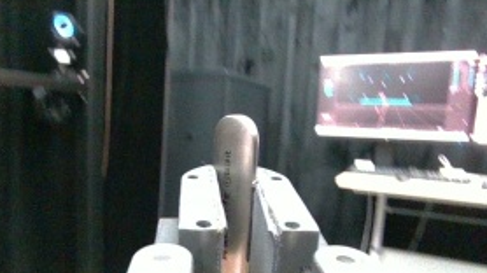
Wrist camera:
is the monitor at (395, 97) over 3 feet wide
Reply YES or NO.
=> NO
What depth would a depth sensor at the camera report for the monitor at (395, 97)? A rough figure will do.
=> It's roughly 5 feet from the lens.
